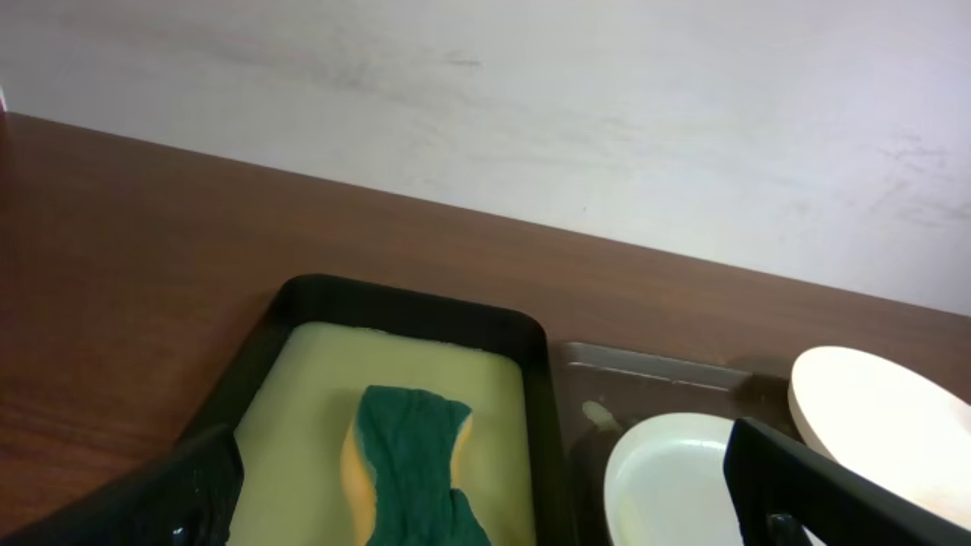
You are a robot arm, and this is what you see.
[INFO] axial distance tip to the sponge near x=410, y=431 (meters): 0.132
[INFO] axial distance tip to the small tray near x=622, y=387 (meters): 0.240
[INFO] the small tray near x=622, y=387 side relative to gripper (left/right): right
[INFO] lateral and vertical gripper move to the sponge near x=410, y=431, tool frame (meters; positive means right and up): [-0.041, -0.123]
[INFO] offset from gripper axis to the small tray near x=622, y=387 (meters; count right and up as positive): [0.108, -0.180]
